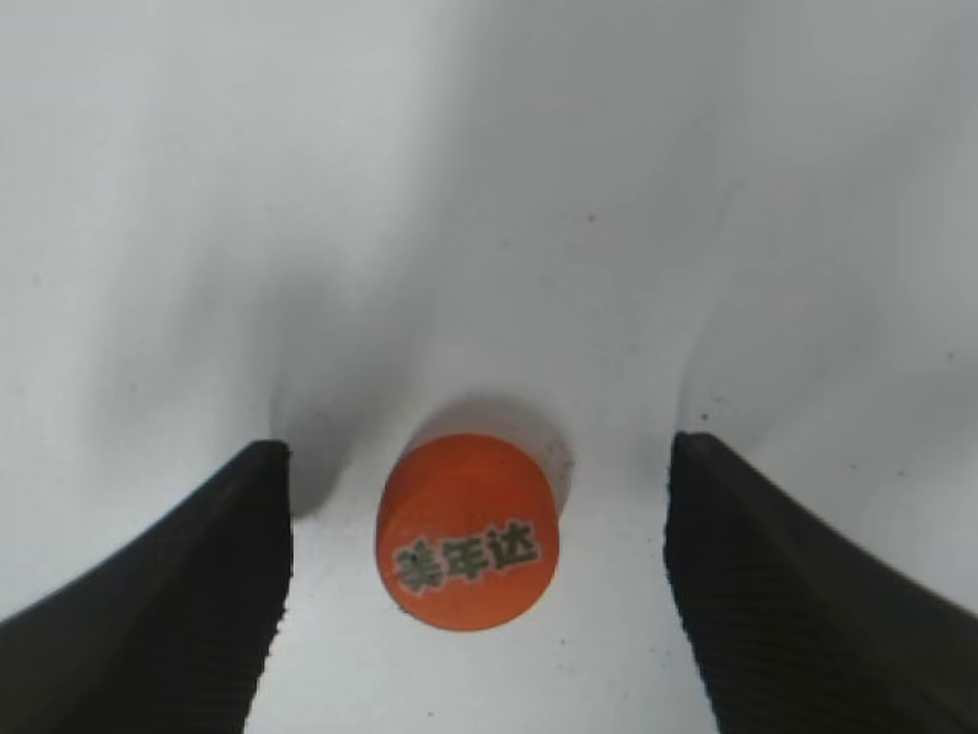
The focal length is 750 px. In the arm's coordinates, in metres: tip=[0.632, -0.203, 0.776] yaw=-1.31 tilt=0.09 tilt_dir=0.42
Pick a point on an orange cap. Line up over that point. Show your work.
Orange cap: at (466, 523)
Going straight down, the gripper lands at: (485, 495)
Error right in the image ≈ -0.003 m
Error up in the image ≈ 0.004 m
Image right, in the arm's axes = (cos(yaw), sin(yaw)) = (cos(-1.31), sin(-1.31)) = (0.258, -0.966)
Image up, in the arm's axes = (-sin(yaw), cos(yaw)) = (0.966, 0.258)
Move = error right × image right + error up × image up = -0.003 × (0.258, -0.966) + 0.004 × (0.966, 0.258) = (0.003, 0.004) m
New position = tip + move = (0.632, -0.203) + (0.003, 0.004) = (0.635, -0.199) m
Length of the move = √(0.003² + 0.004²) = 0.005 m
Lined up to begin with (within 0.02 m)? 0.005 < 0.02, so yes
